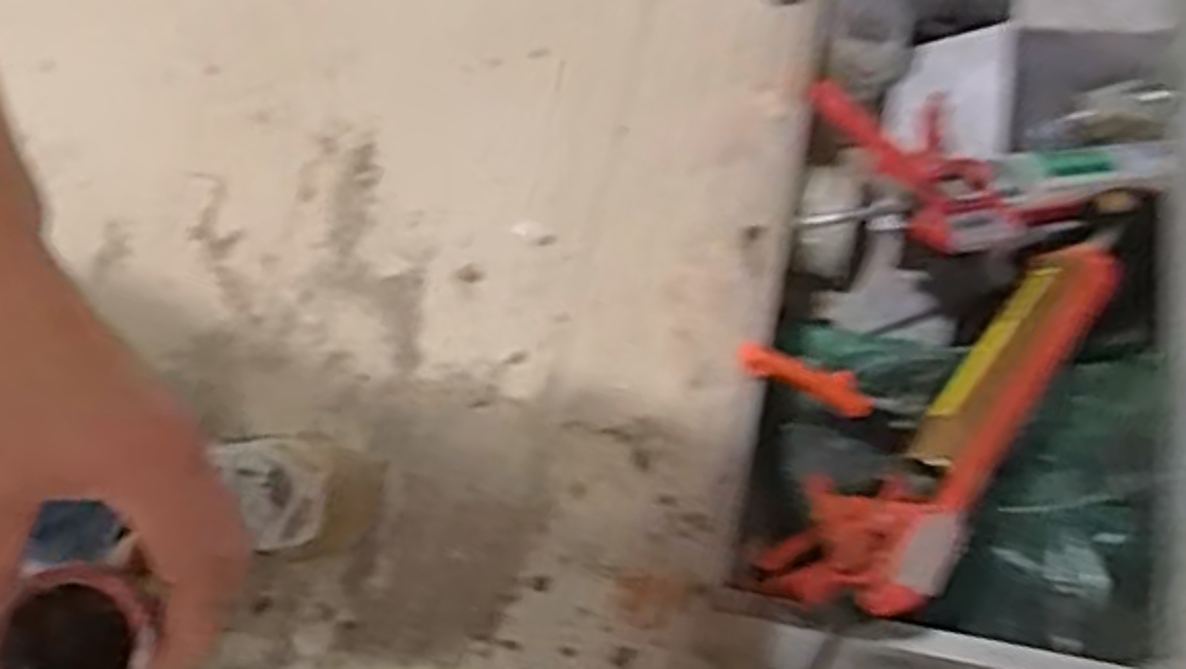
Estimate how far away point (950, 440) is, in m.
0.738
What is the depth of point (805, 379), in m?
0.819
